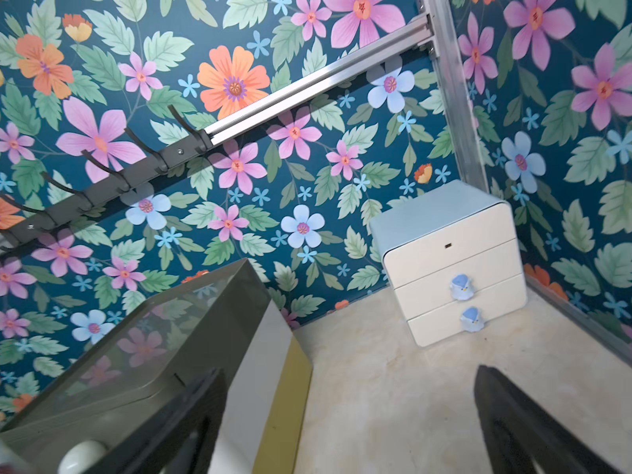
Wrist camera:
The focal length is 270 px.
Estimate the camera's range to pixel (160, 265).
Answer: 58.9cm
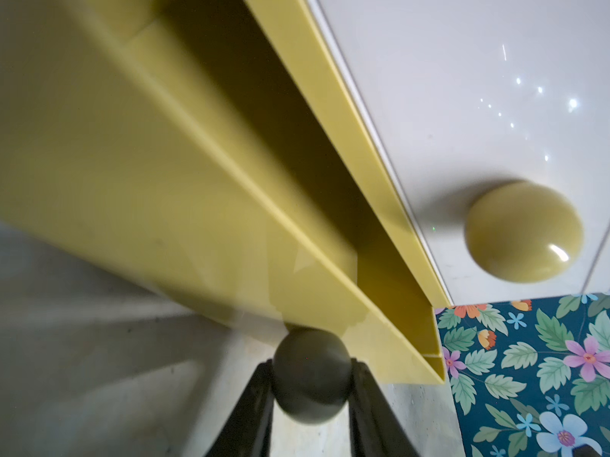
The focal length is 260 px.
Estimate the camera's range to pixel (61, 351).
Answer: 6.8cm
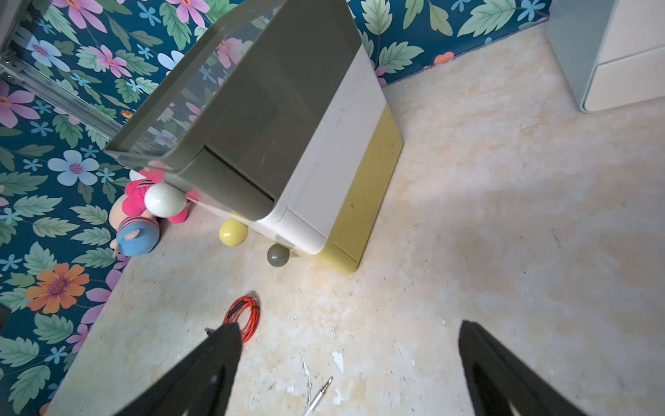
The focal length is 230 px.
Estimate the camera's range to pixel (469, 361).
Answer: 8.7cm
